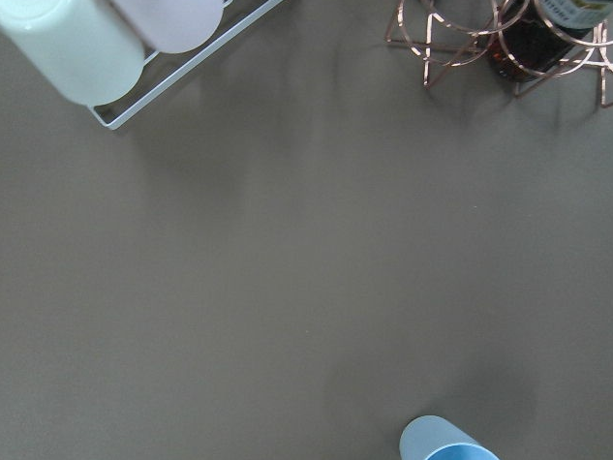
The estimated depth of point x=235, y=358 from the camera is 41.9 centimeters.
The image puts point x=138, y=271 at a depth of 41.8 centimeters.
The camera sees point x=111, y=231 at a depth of 41.9 centimeters.
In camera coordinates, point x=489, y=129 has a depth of 43.5 centimeters.
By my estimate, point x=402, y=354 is 42.4 centimeters from the camera.
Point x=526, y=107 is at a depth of 43.7 centimeters.
